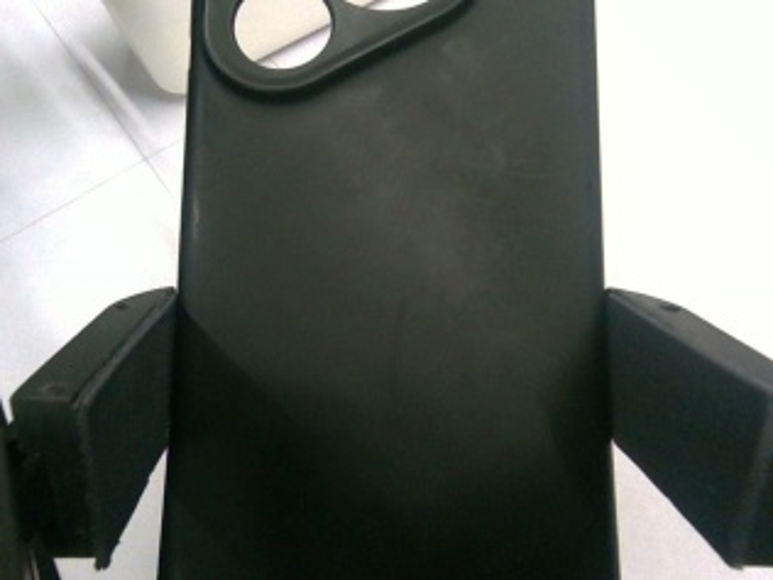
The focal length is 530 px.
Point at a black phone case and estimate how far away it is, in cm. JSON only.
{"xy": [390, 453], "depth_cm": 7.8}
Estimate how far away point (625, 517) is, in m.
0.171
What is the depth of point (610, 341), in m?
0.082
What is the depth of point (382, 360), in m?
0.079
